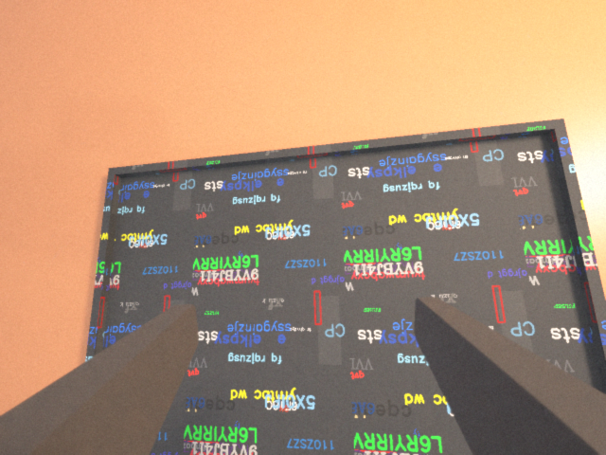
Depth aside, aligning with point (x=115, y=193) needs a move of 5.7 in left and 0.9 in up.
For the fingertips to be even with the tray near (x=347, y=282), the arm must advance 3.8 in.
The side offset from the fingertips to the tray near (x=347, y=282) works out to 1.1 in right.
